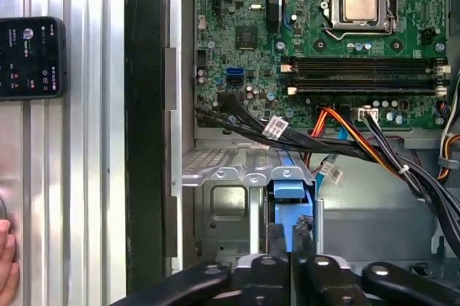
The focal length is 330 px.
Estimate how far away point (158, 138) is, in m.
0.162
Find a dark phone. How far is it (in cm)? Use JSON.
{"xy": [33, 57], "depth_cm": 31.8}
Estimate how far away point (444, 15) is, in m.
0.325
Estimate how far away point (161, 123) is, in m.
0.163
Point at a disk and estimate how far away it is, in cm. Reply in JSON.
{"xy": [290, 195], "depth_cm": 18.0}
